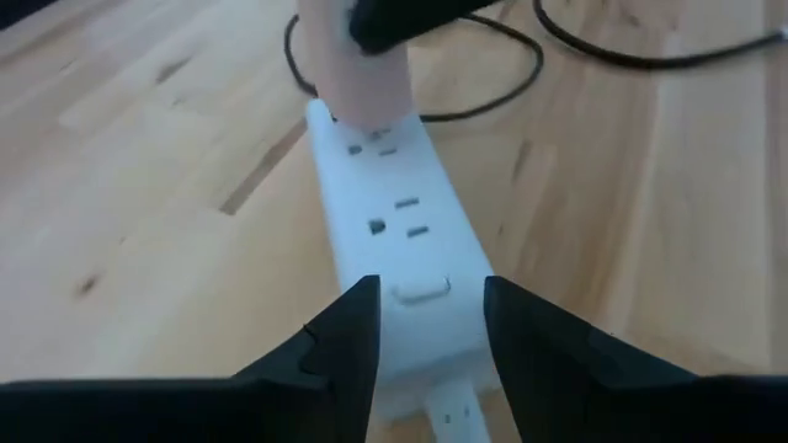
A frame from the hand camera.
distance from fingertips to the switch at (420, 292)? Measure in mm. roughly 5 millimetres
